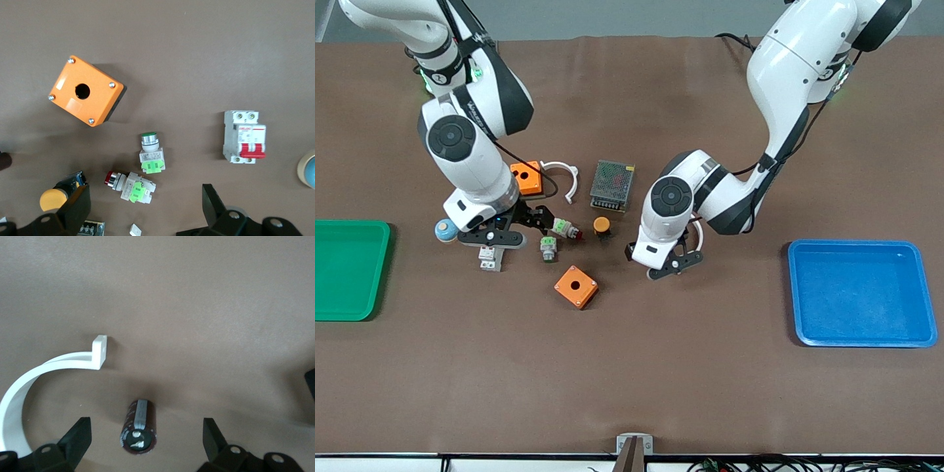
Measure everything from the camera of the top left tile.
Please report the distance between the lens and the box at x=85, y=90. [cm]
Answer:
approx. 27.5 cm
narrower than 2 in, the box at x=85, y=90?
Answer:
no
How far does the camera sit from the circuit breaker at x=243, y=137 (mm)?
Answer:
approx. 255 mm
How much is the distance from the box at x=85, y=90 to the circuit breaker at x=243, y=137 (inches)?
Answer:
approx. 9.1 in
